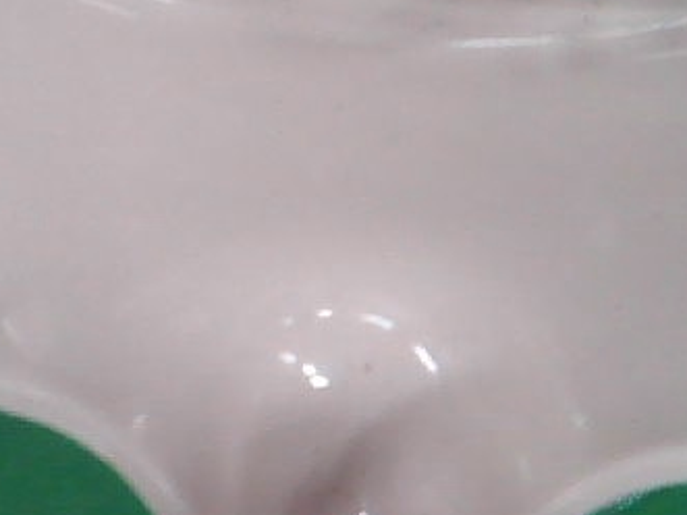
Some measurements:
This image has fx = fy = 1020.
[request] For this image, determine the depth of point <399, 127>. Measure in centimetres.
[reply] 12.8
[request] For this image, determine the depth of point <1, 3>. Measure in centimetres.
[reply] 12.6
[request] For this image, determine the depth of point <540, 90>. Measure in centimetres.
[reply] 12.8
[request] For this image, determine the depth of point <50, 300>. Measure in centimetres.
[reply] 11.8
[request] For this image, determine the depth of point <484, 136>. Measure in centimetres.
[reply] 12.6
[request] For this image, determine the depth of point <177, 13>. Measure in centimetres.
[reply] 13.4
